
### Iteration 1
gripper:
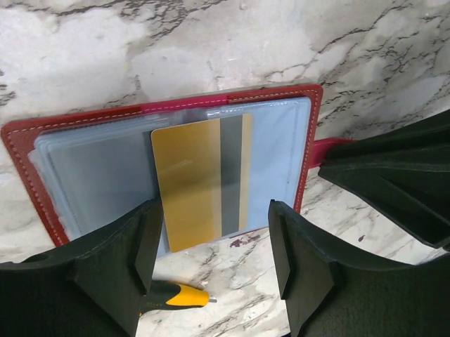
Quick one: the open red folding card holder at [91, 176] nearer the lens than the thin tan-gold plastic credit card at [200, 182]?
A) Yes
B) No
A
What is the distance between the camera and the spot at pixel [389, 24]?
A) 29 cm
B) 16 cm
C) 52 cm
B
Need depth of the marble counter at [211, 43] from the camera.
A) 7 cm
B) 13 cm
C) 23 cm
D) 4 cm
B

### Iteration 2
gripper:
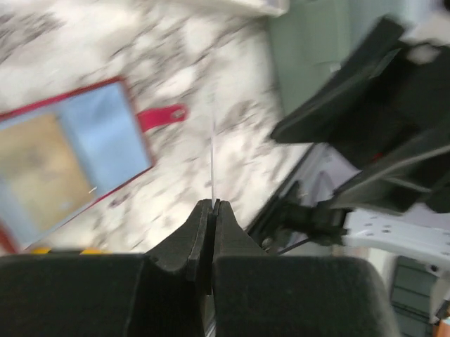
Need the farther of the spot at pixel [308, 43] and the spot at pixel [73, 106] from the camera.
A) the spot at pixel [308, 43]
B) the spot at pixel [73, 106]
A
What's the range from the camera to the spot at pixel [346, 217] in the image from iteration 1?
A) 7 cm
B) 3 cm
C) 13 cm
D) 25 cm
D
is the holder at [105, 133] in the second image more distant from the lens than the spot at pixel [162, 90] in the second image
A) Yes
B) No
B

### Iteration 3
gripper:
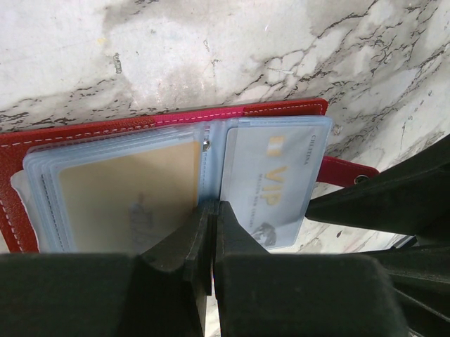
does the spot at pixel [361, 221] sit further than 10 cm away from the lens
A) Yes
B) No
A
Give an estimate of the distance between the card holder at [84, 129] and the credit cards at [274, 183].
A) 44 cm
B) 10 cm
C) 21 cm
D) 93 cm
B

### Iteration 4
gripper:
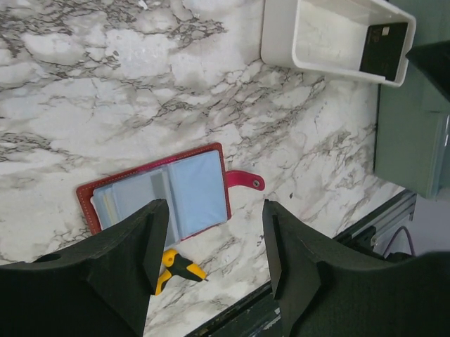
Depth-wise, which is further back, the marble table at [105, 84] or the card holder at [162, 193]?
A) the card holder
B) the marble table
A
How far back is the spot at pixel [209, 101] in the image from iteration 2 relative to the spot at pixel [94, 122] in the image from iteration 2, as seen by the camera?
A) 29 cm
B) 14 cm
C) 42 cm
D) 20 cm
B
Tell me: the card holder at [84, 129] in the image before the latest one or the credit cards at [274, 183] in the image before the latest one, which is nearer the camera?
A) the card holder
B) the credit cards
A
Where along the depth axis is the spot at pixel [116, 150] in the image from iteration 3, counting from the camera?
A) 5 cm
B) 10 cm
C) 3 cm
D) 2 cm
B
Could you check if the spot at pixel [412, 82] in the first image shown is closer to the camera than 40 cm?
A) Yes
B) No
A
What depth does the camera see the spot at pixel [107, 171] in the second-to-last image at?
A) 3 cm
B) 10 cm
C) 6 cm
B
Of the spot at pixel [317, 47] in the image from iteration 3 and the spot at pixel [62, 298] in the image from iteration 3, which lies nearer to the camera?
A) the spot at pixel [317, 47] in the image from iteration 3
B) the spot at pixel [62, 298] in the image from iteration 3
B
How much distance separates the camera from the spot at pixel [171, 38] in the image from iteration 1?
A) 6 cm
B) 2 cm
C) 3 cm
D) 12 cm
D
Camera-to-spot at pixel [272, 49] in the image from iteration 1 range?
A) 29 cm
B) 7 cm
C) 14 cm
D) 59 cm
C
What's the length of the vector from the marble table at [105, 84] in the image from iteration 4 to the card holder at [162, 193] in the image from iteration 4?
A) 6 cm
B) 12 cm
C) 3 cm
B
